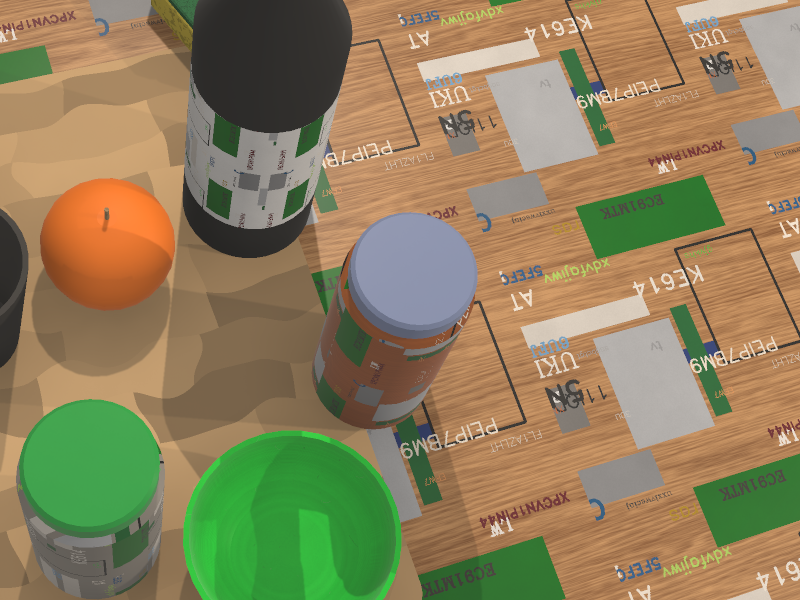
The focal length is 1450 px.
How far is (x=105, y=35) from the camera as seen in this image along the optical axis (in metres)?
0.893

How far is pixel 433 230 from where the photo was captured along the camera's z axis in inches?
27.71

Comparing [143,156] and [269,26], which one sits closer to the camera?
[269,26]

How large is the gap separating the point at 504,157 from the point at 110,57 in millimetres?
250

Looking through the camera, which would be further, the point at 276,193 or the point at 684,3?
the point at 684,3

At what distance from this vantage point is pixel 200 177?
2.575 feet

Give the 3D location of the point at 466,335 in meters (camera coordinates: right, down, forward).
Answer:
(0.039, 0.021, 0.855)

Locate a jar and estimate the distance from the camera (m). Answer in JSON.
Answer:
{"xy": [393, 319], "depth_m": 0.682}

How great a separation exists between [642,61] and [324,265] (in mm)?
262

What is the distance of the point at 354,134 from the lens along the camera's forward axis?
895 mm

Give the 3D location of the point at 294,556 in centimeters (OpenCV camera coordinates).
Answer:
(-5.7, 13.8, 78.3)

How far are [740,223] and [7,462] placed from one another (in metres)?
0.466

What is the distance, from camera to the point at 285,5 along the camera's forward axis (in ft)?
2.124

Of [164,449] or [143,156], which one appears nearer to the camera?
[164,449]

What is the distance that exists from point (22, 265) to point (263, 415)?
166 millimetres

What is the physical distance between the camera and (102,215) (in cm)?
77.2

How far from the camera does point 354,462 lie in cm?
77.3

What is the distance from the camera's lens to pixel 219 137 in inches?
28.78
